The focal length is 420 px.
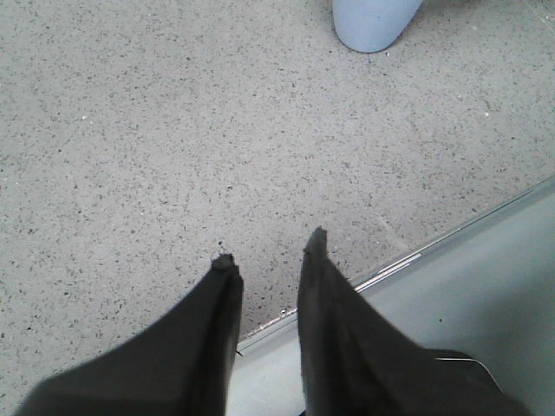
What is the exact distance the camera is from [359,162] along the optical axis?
0.322m

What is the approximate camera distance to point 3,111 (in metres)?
0.329

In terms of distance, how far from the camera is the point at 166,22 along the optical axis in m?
0.369

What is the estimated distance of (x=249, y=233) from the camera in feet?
0.978

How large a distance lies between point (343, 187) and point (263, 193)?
0.060 m

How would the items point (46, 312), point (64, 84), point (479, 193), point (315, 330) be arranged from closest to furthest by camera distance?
point (315, 330) → point (46, 312) → point (479, 193) → point (64, 84)

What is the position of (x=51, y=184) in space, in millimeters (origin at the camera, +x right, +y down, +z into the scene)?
(-162, -3, 307)

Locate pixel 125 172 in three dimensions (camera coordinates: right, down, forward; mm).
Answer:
(-112, -12, 313)

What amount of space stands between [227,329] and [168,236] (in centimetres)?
20.4

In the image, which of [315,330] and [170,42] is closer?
[315,330]

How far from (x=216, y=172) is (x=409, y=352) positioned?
254mm

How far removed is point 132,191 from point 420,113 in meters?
0.229

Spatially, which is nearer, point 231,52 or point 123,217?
point 123,217

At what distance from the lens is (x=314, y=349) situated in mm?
102

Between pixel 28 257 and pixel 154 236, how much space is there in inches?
3.26

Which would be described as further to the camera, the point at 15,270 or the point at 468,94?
the point at 468,94

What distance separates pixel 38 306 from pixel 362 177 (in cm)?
23.6

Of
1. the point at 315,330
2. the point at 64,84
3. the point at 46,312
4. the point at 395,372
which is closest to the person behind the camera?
the point at 395,372

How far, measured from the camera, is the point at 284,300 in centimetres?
28.1

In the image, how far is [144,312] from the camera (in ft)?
0.902

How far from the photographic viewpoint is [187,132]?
0.328m

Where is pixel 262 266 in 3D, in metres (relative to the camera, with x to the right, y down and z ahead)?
(-0.011, 0.053, 0.289)

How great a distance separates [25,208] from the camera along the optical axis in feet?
0.982
